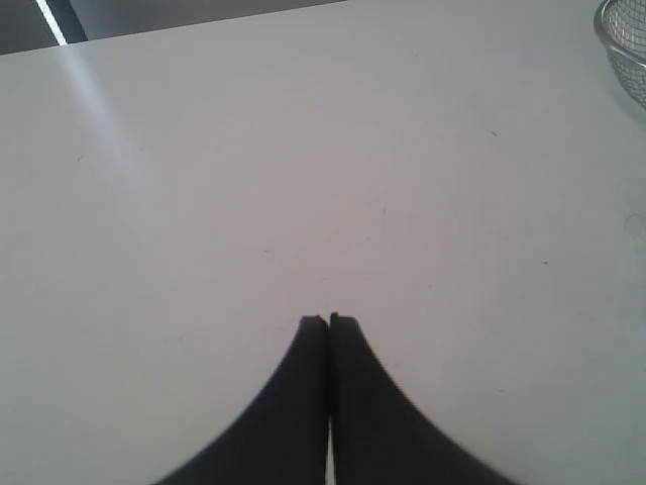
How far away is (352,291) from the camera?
0.984 ft

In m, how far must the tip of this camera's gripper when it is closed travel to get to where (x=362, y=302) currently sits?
0.176

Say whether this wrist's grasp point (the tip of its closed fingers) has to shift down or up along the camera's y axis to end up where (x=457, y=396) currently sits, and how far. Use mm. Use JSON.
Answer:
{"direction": "down", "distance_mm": 54}

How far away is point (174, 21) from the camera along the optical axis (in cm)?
106.3

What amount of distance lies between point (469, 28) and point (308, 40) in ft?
0.601

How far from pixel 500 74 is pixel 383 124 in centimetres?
13.2

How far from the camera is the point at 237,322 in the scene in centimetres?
29.4

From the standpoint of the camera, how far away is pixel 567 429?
0.742 ft

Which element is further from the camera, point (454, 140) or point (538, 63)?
point (538, 63)

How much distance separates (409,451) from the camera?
0.217 feet

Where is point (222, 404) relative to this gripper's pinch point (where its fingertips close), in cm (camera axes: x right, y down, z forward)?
(-5.3, 6.3, 13.7)

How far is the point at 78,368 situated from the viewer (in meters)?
0.285

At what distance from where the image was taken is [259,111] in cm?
48.1

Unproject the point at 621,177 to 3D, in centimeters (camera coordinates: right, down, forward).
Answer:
(20.6, -2.9, 34.5)

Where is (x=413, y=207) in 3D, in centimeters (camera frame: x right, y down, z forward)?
(6.4, -0.9, 34.9)

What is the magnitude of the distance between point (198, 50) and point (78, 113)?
0.557 feet

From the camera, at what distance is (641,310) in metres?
0.266

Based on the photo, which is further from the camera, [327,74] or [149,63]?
[149,63]

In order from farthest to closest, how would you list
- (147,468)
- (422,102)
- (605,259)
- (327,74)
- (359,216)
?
(327,74) → (422,102) → (359,216) → (605,259) → (147,468)

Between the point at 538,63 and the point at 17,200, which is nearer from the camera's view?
the point at 17,200

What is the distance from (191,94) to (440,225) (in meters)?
0.324

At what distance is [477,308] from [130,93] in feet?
1.459

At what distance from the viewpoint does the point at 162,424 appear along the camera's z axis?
253 millimetres

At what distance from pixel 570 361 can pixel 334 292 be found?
5.11 inches

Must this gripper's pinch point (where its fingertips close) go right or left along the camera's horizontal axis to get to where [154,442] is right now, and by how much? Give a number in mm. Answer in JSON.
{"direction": "left", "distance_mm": 83}

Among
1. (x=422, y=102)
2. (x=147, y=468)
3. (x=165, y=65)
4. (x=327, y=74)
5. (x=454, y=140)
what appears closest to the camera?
(x=147, y=468)

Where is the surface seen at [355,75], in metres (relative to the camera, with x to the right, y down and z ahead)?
(0.035, -0.149, 0.512)
